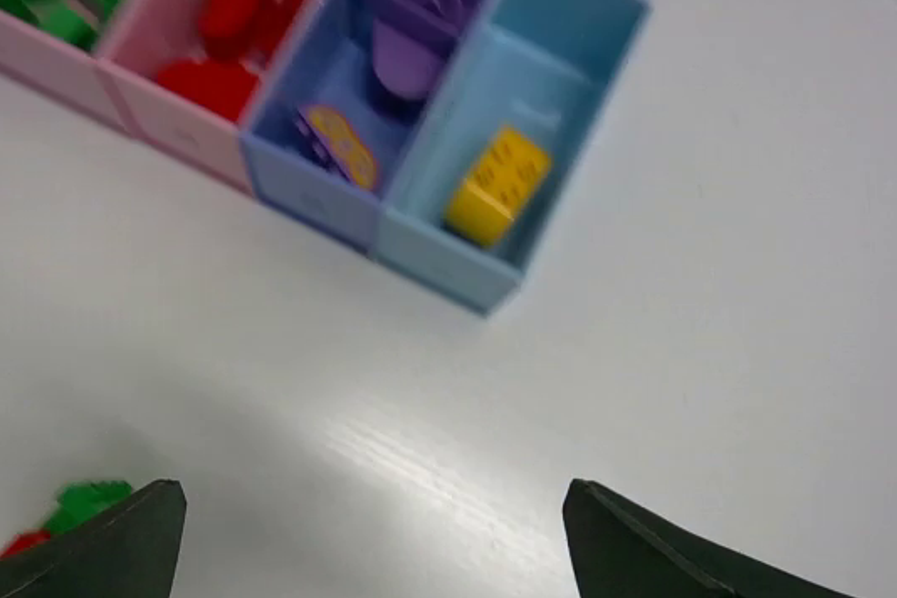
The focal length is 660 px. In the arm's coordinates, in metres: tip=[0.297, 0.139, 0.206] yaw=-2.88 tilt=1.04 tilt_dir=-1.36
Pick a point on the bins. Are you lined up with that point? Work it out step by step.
Bins: pixel (454, 259)
Spot straight below the gripper: (348, 504)
Error right in the image ≈ 0.049 m
Error up in the image ≈ 0.115 m
Image right, in the arm's axes = (cos(yaw), sin(yaw)) = (cos(-2.88), sin(-2.88)) = (-0.966, -0.259)
Image up, in the arm's axes = (-sin(yaw), cos(yaw)) = (0.259, -0.966)
Move = error right · image right + error up · image up = 0.049 · (-0.966, -0.259) + 0.115 · (0.259, -0.966) = (-0.018, -0.124) m
Target = tip + move = (0.297, 0.139) + (-0.018, -0.124) = (0.279, 0.015) m
Distance to move = √((-0.018)² + (-0.124)²) = 0.125 m
Lined up (within 0.02 m)? 0.125 ≥ 0.02, so no
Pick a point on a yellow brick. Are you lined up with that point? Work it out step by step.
Yellow brick: pixel (496, 185)
Spot straight below the gripper: (348, 504)
Error right in the image ≈ 0.076 m
Error up in the image ≈ 0.162 m
Image right, in the arm's axes = (cos(yaw), sin(yaw)) = (cos(-2.88), sin(-2.88)) = (-0.966, -0.259)
Image up, in the arm's axes = (-sin(yaw), cos(yaw)) = (0.259, -0.966)
Move = error right · image right + error up · image up = 0.076 · (-0.966, -0.259) + 0.162 · (0.259, -0.966) = (-0.031, -0.176) m
Target = tip + move = (0.297, 0.139) + (-0.031, -0.176) = (0.266, -0.037) m
Distance to move = √((-0.031)² + (-0.176)²) = 0.179 m
Lined up (within 0.02 m)? 0.179 ≥ 0.02, so no
